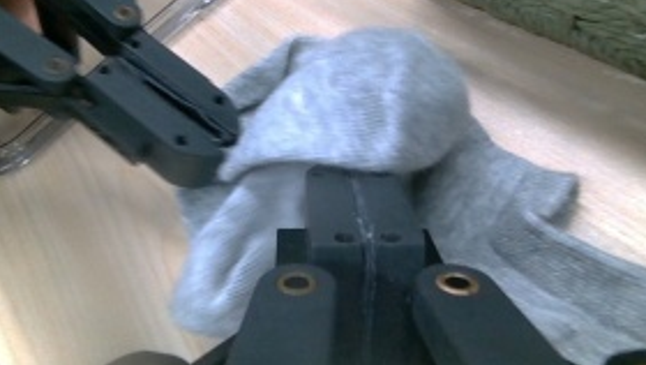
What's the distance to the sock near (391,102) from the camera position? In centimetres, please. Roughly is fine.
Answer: 10 centimetres
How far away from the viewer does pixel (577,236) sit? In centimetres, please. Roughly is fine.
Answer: 12 centimetres
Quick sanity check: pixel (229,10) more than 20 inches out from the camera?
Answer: no
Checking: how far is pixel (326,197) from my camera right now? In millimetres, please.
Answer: 92 millimetres
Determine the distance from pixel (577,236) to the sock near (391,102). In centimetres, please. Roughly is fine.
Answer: 6 centimetres
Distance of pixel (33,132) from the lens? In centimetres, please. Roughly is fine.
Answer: 22 centimetres
